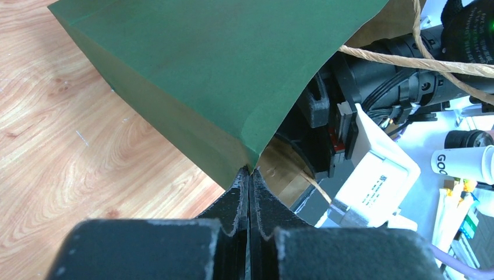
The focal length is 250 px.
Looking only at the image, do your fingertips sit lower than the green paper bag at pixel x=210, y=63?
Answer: yes
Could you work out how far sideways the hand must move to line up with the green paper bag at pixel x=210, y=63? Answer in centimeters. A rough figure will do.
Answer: 2 centimeters to the left
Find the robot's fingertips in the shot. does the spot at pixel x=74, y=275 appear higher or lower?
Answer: lower
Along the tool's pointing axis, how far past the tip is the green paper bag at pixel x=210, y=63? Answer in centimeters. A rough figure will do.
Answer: 5 centimeters
